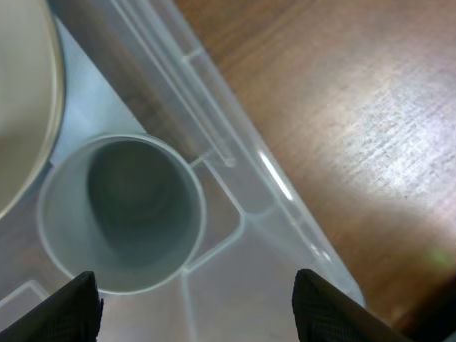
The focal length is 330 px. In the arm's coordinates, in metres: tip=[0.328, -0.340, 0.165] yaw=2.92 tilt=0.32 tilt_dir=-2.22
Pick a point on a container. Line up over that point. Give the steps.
Container: at (151, 88)
Going straight down, the gripper lands at: (170, 178)
Offset right in the picture ≈ -0.015 m
Offset up in the picture ≈ 0.070 m
Picture right, in the arm's axes = (cos(yaw), sin(yaw)) = (cos(2.92), sin(2.92)) = (-0.976, 0.220)
Picture up, in the arm's axes = (-sin(yaw), cos(yaw)) = (-0.220, -0.976)
Move = offset right · picture right + offset up · picture up = -0.015 · (-0.976, 0.220) + 0.070 · (-0.220, -0.976) = (-0.001, -0.072) m
Goal = tip + move = (0.328, -0.340) + (-0.001, -0.072) = (0.327, -0.412) m
Distance to move = √((-0.001)² + (-0.072)²) = 0.072 m
Already lined up (within 0.02 m)? 0.072 ≥ 0.02, so no
